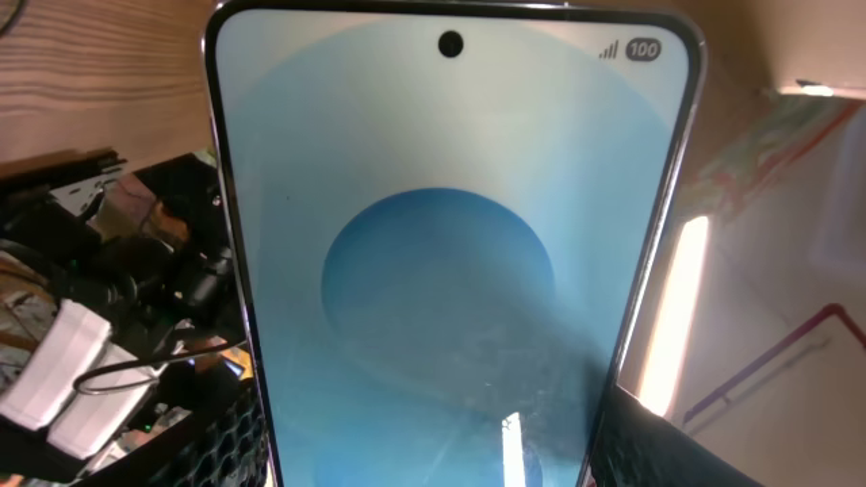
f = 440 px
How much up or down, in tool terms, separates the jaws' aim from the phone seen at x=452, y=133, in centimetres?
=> 5.8 cm up
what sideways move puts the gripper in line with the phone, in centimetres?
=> 0.4 cm to the right
